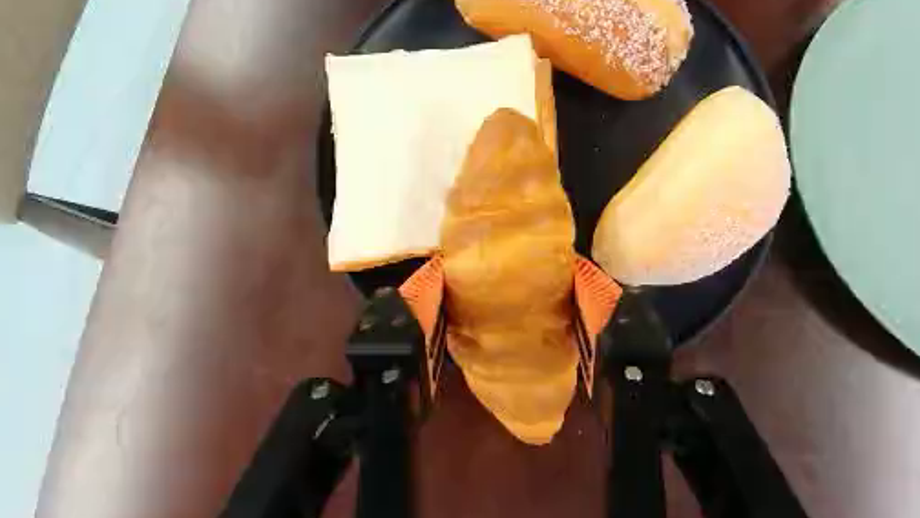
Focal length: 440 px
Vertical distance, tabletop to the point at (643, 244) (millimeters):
46
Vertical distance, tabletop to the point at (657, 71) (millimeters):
39
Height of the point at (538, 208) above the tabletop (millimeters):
77
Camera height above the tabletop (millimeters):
243
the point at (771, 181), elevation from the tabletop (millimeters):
50
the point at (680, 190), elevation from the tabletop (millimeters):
54
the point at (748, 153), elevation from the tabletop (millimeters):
55
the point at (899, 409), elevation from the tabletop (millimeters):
0
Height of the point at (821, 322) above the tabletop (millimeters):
0
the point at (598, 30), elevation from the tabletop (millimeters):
52
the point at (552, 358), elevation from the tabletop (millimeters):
61
